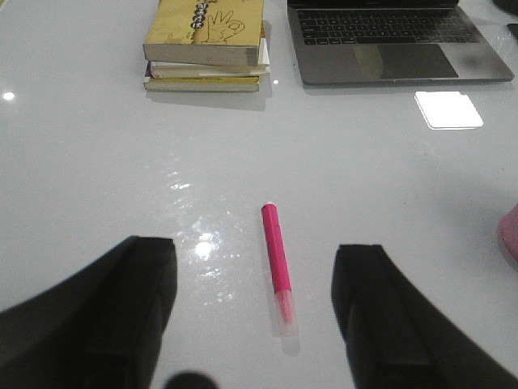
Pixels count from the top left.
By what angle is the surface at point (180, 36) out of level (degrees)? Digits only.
2

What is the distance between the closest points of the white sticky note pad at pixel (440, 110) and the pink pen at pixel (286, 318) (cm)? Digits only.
24.7

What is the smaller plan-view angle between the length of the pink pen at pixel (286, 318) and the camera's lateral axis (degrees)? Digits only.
82

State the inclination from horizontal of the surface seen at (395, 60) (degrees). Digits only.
1

